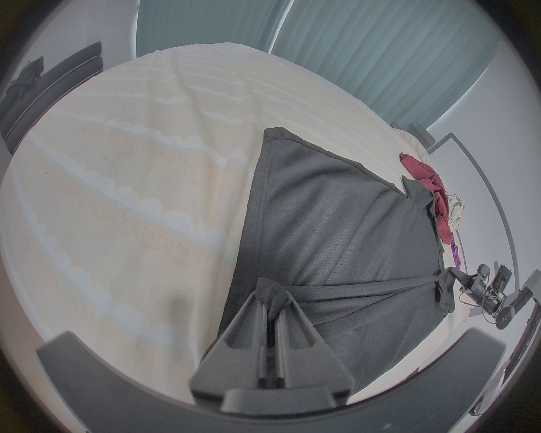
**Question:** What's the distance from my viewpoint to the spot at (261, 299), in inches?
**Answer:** Approx. 2.9 inches

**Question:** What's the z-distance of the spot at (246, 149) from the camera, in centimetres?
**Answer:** Approx. 15.5 centimetres

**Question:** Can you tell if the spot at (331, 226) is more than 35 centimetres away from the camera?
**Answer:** No

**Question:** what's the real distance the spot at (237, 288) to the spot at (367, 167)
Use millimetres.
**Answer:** Approx. 316 millimetres

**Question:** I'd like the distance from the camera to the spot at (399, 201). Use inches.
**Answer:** Approx. 9.1 inches

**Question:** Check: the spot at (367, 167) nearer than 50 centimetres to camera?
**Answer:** Yes

